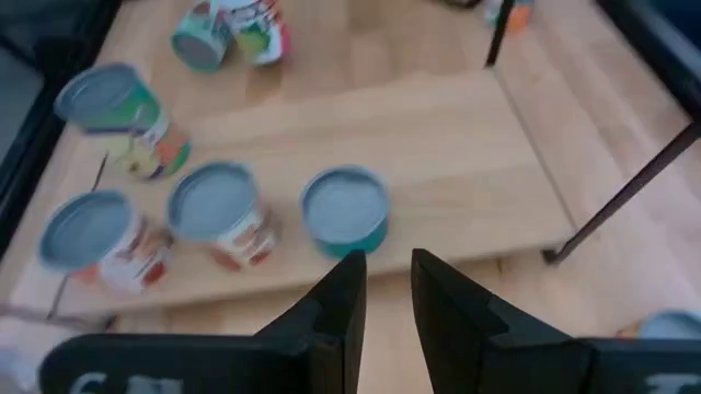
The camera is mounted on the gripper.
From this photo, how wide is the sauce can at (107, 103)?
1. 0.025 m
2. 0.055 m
2.

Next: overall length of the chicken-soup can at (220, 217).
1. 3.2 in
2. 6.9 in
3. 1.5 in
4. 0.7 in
1.

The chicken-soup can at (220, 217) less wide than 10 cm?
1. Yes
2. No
1.

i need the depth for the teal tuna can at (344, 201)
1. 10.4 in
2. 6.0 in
1.

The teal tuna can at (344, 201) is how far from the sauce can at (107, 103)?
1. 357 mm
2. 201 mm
2.

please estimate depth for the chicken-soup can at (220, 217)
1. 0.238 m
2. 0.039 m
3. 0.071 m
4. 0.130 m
1.

